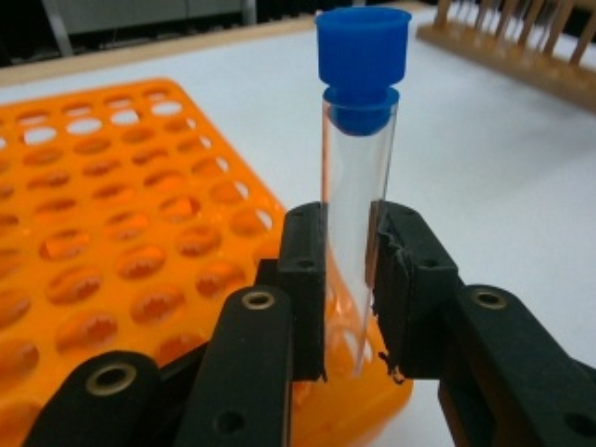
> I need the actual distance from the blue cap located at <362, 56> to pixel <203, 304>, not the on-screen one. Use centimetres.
10.3
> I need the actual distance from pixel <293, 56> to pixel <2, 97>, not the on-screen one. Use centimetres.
26.5
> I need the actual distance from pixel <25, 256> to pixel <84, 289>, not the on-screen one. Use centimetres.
2.9
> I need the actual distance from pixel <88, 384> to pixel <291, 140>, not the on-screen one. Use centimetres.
26.6
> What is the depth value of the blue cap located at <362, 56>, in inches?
2.4
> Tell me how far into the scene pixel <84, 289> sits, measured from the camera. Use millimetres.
144
